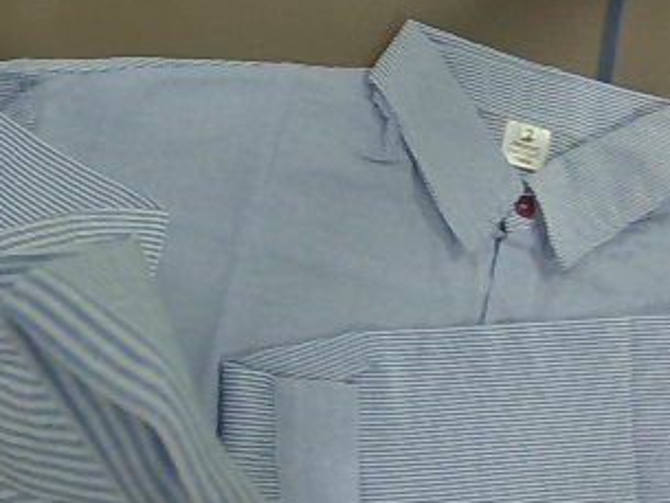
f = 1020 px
What's the z-distance of the surface at (207, 93) from the camera (centimeters)? Round it. -> 51 centimeters
Between the surface at (616, 499) and the surface at (18, 429), what's closest to the camera? -> The surface at (18, 429)
The surface at (664, 396) from the surface at (207, 93), distance (centimeters)? Round it. -> 29 centimeters
The surface at (664, 396) — depth (centimeters)? Round it. -> 58 centimeters
